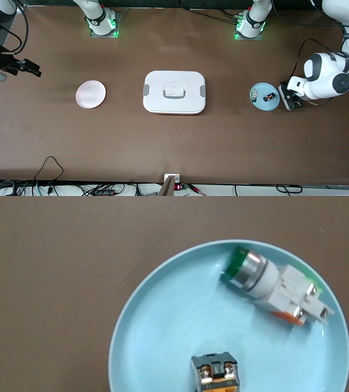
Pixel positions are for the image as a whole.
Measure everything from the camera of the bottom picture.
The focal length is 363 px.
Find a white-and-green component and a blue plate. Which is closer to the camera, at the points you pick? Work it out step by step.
White-and-green component: at (277, 287), depth ≈ 24.7 cm
Blue plate: at (155, 369), depth ≈ 27.5 cm
Depths: 24.7 < 27.5
Answer: white-and-green component
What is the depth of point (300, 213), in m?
0.278
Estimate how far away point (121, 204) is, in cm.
25.2
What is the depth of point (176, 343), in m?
0.275
